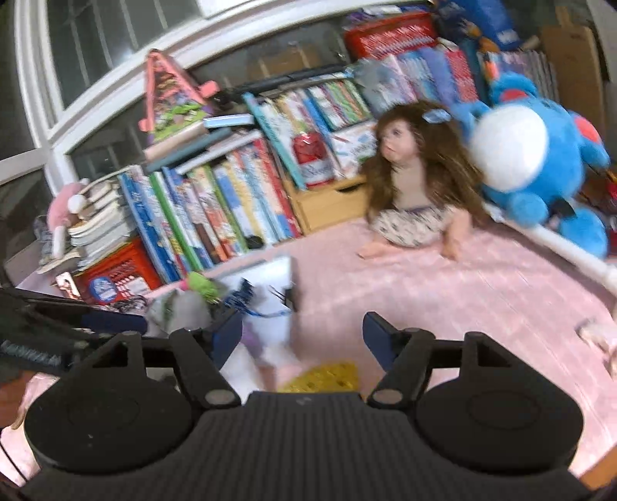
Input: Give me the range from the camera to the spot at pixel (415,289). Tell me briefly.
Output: 33.2 centimetres, roughly.
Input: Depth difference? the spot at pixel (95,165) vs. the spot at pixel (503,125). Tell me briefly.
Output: Roughly 51.0 centimetres.
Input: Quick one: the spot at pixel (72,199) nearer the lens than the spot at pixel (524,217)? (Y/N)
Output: N
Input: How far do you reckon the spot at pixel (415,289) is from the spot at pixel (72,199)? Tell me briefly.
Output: Best guess: 75.8 centimetres.
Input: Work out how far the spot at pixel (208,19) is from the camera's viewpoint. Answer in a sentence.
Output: Its depth is about 53.5 centimetres.
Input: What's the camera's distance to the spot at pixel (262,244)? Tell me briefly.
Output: 65.3 centimetres from the camera.
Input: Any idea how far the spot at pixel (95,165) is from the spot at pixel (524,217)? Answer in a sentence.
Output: I'd say 116.6 centimetres.
